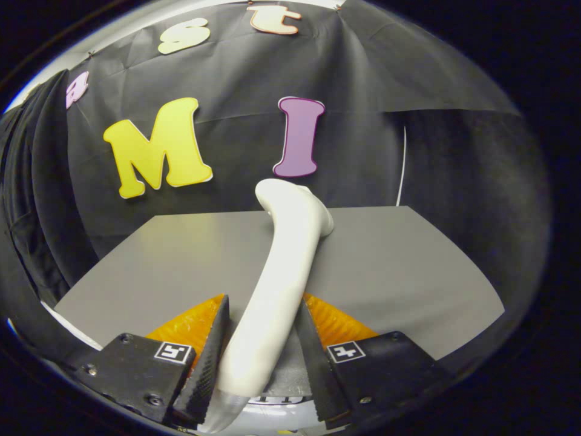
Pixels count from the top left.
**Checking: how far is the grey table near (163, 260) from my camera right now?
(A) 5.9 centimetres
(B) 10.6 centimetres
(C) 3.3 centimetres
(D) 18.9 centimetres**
(D)

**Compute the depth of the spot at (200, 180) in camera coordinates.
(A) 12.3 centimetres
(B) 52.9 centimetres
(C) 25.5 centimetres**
(B)

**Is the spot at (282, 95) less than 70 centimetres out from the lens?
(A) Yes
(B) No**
(A)

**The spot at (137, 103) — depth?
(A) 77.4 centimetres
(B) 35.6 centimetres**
(B)

